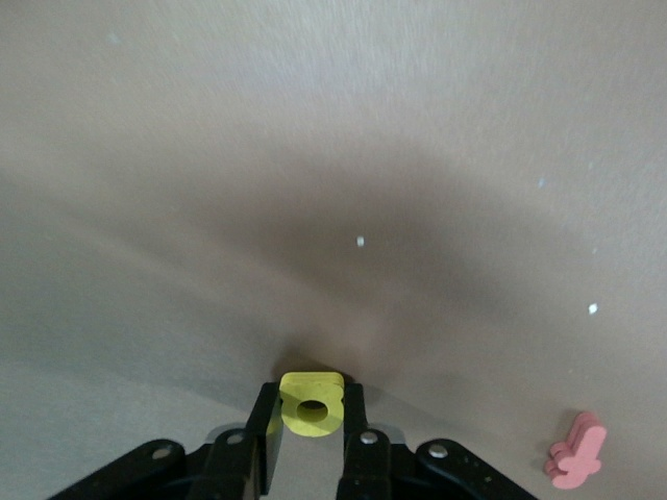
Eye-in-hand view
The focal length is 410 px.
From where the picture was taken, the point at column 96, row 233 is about 5 inches away.
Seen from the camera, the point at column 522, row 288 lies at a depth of 6 inches.
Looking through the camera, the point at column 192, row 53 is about 5 inches away.
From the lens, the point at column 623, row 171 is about 5 inches away.
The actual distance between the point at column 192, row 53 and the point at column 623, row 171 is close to 5 inches.
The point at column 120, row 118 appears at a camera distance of 5 inches.
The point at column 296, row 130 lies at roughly 5 inches from the camera.
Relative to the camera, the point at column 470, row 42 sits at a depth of 5 inches.
